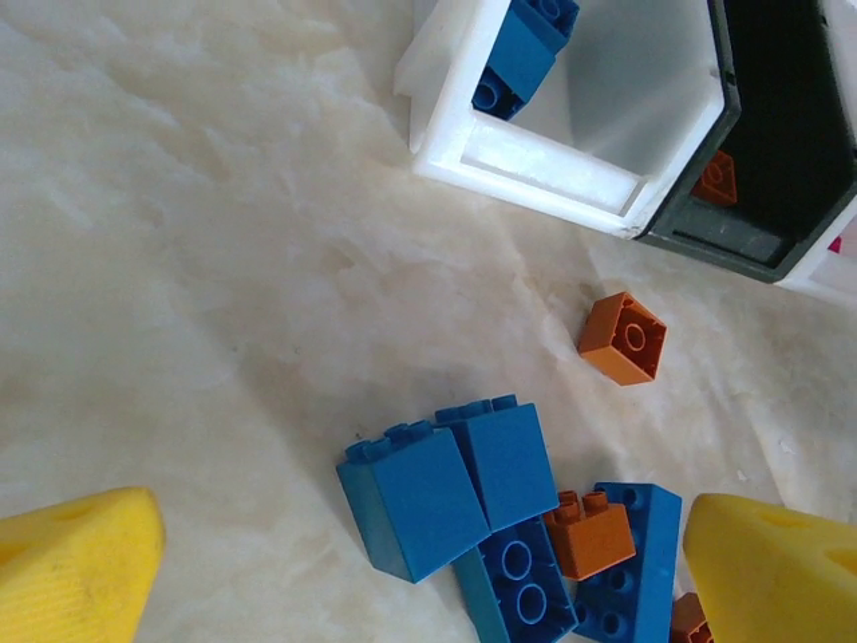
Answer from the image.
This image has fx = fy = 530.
If the orange-brown lego at (623, 335) were picked up and set down at the smooth-sided blue block at (406, 481), it would have traveled across the image to the left.
The vertical direction in the picture that takes the orange-brown lego at (623, 335) to the small blue studded plastic brick at (498, 432) is down.
the depth move for the smooth-sided blue block at (406, 481) to reach the orange-brown lego at (623, 335), relative to the camera, is farther
Measured along the camera's axes, the move that sends the smooth-sided blue block at (406, 481) to where the small blue studded plastic brick at (498, 432) is comes to 3.2 cm to the right, 1.1 cm up and 2.1 cm forward.
